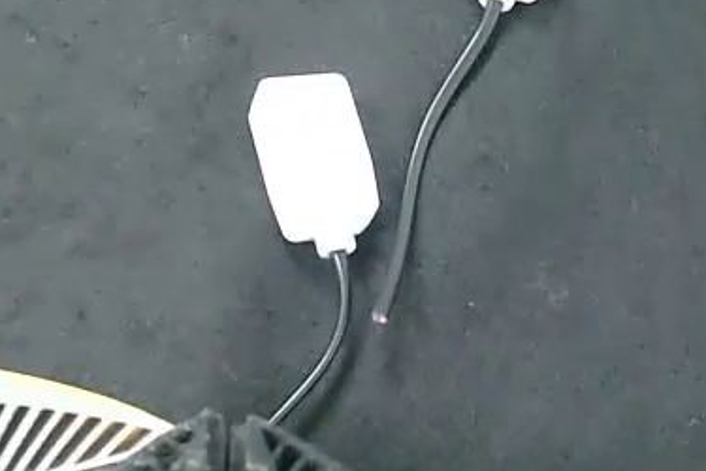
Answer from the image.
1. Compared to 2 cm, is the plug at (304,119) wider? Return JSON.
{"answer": true}
